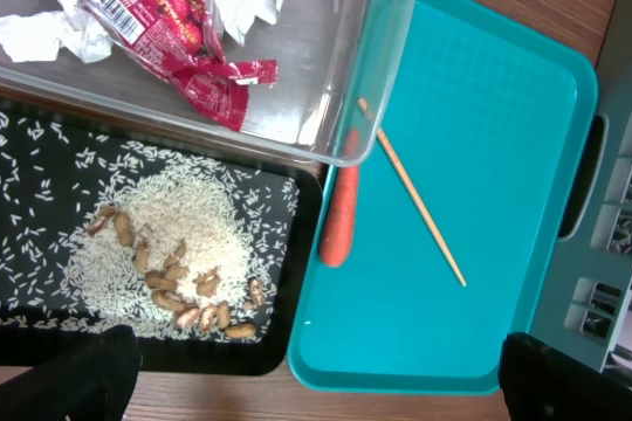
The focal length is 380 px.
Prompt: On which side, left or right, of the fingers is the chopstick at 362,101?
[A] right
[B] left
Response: [A] right

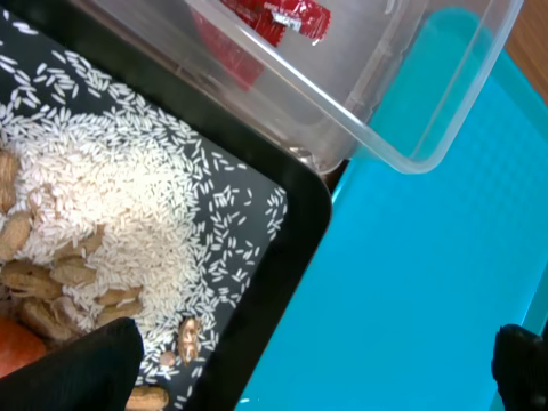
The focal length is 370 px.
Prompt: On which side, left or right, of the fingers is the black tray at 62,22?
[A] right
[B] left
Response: [B] left

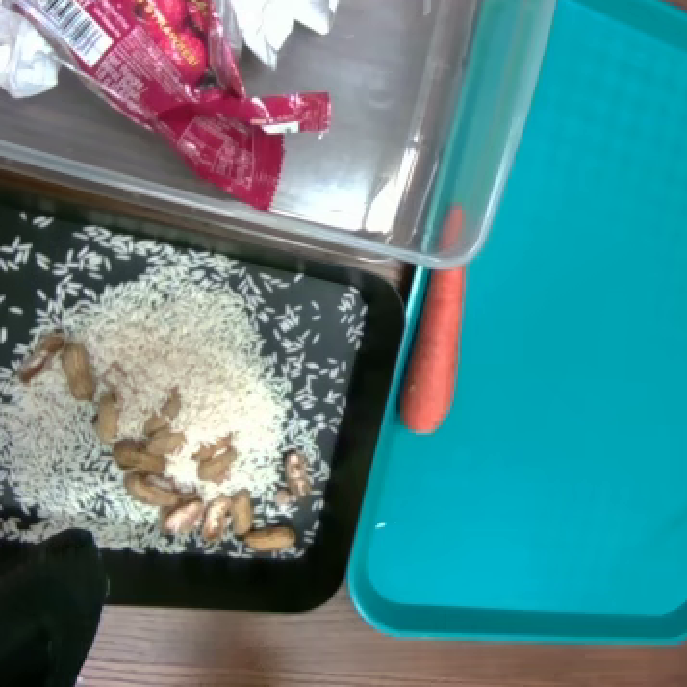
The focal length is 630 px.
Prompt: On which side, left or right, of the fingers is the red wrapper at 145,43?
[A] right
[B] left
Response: [B] left

